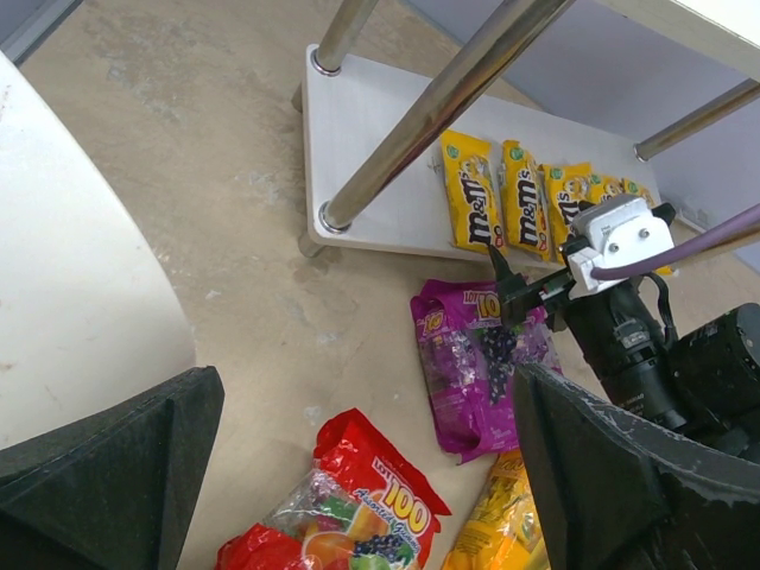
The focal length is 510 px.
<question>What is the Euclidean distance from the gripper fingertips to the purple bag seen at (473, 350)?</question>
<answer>around 33.9 cm</answer>
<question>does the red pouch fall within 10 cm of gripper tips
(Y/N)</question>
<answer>N</answer>
